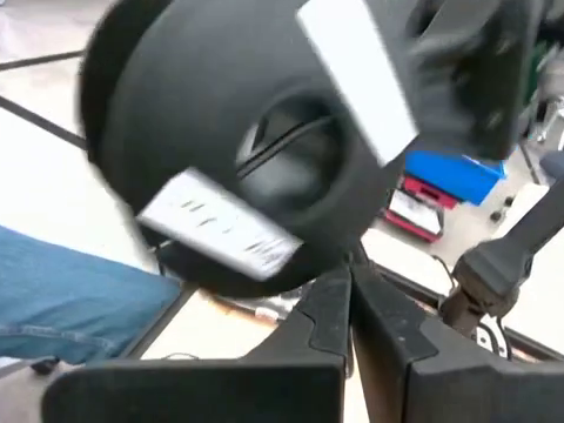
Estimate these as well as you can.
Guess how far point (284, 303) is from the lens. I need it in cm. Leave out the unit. 49.9
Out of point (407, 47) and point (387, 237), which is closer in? point (407, 47)
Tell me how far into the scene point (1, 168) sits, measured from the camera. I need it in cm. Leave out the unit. 158.9
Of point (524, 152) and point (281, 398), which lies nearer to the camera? point (281, 398)
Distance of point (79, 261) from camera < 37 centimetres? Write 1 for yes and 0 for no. 0
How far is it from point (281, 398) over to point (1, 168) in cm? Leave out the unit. 191.5
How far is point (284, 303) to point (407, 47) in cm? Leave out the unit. 42.6
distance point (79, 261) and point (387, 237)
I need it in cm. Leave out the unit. 52.2
